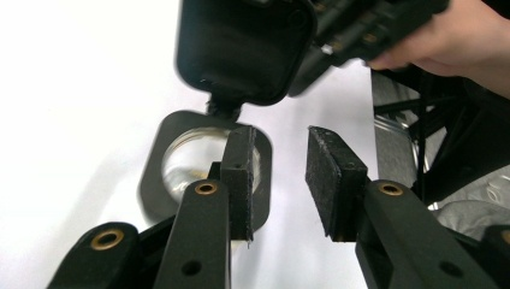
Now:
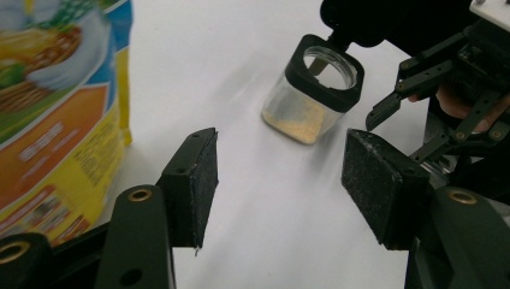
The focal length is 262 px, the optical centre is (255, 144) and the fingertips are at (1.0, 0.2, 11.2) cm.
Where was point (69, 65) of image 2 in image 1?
out of view
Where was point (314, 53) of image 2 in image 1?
[190, 139]
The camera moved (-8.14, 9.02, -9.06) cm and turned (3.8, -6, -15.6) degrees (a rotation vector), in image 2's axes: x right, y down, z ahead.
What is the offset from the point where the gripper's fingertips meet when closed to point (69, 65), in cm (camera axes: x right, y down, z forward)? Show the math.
In image 1: out of view, so can't triangulate
Depth by eye: about 10.1 cm
Right of the camera = (x - centre x) * depth / focal length = (69 - 255) * 10.1 / 262 = -7.2 cm
Down from the camera = (y - centre y) * depth / focal length = (65 - 144) * 10.1 / 262 = -3.0 cm
From the fingertips = (right, down, depth) - fingertips = (-7.2, -3.0, 10.1) - (1.0, 0.2, 11.2) = (-8.2, -3.2, -1.1) cm
Between the fingers? no
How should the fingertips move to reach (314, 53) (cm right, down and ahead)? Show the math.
In image 1: (190, 139)
Lens distortion: small
Corrected for the turn = (190, 139) rotated by (-3.8, 6, 15.6) degrees = (220, 143)
Shift in x = 220 - 314 = -94 px
Pixels from centre = 220 - 255 = -35 px
Depth = (focal length * move right - pixels from centre * move ahead) / shift = (262 * (-8.14) - (-35) * (-9.06)) / (-94) = (-2132.68 - 317.1) / (-94) = -2449.78 / (-94) = 26.1 cm
Right of the camera = (x - centre x) * depth / focal length = (314 - 255) * 26.1 / 262 = 5.9 cm
Down from the camera = (y - centre y) * depth / focal length = (53 - 144) * 26.1 / 262 = -9.1 cm
From the fingertips = (right, down, depth) - fingertips = (5.9, -9.1, 26.1) - (1.0, 0.2, 11.2) = (4.9, -9.3, 14.9) cm
Between the fingers? no
